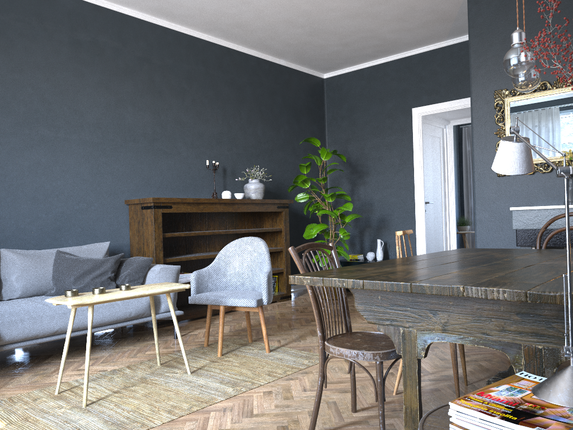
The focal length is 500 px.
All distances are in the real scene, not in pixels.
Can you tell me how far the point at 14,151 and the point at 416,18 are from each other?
4057 millimetres

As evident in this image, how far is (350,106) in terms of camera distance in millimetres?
6831

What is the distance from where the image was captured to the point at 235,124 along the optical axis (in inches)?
227

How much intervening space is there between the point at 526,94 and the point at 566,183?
3.70 m

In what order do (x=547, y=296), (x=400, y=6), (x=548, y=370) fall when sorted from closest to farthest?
(x=547, y=296) → (x=548, y=370) → (x=400, y=6)

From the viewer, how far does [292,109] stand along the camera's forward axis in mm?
6557

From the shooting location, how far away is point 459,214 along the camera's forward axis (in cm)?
1066

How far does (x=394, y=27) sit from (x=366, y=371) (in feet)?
14.8

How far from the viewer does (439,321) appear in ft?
5.24

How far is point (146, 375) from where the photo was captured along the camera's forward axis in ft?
9.96

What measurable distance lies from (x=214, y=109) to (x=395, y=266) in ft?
13.2

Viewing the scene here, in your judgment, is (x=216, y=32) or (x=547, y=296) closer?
(x=547, y=296)

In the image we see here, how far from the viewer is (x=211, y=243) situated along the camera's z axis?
5403 mm

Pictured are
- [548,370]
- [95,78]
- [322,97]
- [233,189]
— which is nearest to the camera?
[548,370]

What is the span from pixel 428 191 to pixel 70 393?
16.3 ft

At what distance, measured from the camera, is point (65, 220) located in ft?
14.0

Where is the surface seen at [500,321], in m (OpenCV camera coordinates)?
(0.64, 0.29, 1.47)

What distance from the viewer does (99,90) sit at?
14.8 feet

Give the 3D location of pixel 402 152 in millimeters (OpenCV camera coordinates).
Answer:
(1480, -904, 6326)

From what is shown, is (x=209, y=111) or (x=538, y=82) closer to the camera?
(x=538, y=82)

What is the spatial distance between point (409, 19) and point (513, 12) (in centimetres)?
115

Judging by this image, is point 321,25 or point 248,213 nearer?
point 321,25

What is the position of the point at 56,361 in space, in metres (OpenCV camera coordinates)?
(-1.60, 0.96, 3.45)
